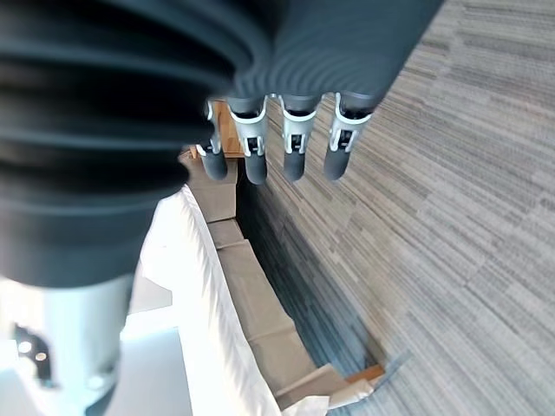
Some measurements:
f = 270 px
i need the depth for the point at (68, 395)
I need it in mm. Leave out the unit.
154
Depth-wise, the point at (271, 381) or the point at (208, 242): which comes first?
point at (271, 381)
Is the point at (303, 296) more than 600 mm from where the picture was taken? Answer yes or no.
yes
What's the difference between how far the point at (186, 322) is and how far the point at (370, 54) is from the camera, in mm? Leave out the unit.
1087
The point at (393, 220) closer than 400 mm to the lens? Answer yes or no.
no
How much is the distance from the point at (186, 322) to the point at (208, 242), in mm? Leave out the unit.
354
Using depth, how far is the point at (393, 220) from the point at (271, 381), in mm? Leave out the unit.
621
